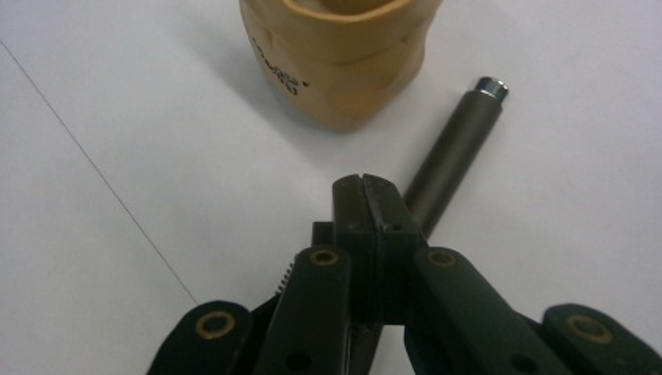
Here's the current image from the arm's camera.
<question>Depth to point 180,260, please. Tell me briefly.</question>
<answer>About 15.8 cm.</answer>
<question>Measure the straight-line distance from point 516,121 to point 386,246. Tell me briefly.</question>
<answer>Looks like 12.8 cm.</answer>
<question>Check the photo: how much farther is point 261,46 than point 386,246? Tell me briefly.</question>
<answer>Something like 6.3 cm.</answer>
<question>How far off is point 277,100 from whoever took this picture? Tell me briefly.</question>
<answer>About 17.6 cm from the camera.</answer>
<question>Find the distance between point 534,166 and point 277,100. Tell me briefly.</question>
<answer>Straight line: 13.0 cm.</answer>
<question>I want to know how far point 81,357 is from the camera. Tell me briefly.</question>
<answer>Estimated at 14.9 cm.</answer>
